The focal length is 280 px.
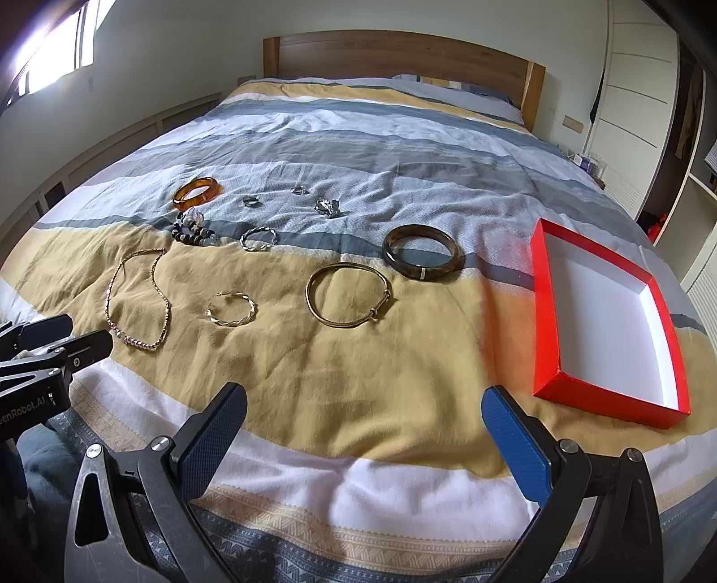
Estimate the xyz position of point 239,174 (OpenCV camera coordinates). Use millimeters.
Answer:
(-201, -209, 373)

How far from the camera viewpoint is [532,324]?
0.697ft

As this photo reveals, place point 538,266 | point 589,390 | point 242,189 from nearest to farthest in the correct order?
point 589,390, point 538,266, point 242,189

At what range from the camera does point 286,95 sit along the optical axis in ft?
3.496

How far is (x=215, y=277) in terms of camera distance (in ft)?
0.717

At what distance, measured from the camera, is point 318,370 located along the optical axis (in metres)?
0.172

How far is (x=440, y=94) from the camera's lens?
1105mm

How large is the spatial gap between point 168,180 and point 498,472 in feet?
1.905

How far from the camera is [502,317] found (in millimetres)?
213

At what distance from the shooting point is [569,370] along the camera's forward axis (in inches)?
7.24

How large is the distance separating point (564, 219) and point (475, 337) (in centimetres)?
32.1

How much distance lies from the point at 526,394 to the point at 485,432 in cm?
5.3

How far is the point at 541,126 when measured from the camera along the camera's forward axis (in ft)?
4.281

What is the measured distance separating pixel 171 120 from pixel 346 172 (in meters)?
1.791

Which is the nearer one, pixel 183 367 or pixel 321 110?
pixel 183 367

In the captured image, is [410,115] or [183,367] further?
[410,115]

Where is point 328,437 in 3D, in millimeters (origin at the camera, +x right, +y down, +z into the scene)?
(-21, 75, 146)

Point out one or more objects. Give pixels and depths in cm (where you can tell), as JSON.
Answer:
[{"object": "dark bangle", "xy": [424, 254]}, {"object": "gold bangle", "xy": [347, 294]}, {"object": "bed", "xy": [359, 395], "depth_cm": 16.3}, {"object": "red box", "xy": [545, 323], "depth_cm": 18.8}, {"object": "twisted bracelet", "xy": [232, 307]}, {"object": "amber bangle", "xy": [197, 192]}]
